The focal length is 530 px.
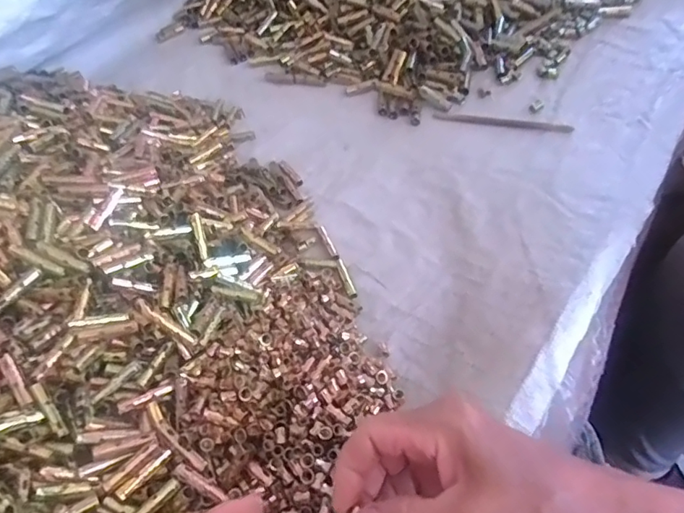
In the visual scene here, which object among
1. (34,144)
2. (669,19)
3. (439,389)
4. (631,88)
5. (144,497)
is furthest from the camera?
(669,19)

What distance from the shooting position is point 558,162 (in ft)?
1.66

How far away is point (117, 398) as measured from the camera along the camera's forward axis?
14.44 inches

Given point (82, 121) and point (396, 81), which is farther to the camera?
point (396, 81)

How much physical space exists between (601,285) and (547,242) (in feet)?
0.19

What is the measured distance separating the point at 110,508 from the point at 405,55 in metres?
0.53

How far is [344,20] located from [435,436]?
0.56 meters

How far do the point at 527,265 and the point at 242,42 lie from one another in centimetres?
49.8

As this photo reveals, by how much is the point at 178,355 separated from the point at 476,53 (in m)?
0.48

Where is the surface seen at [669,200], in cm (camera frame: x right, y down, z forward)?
(35.7, -6.1, 57.3)

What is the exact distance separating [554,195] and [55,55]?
62.1 cm

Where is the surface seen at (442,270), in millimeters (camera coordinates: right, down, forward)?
(86, 12, 450)

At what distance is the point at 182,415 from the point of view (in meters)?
0.36

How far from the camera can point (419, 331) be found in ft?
1.37

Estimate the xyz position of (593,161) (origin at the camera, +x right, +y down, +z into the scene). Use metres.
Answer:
(0.240, -0.091, 0.502)

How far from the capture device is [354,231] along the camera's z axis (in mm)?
494

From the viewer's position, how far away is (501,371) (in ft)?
1.23

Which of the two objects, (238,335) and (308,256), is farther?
(308,256)

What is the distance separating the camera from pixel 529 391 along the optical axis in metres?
0.36

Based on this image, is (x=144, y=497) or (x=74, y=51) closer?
(x=144, y=497)

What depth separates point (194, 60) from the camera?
71.4 centimetres

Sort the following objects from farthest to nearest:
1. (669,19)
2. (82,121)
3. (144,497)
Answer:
(669,19) > (82,121) > (144,497)

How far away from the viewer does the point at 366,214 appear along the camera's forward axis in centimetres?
50.5
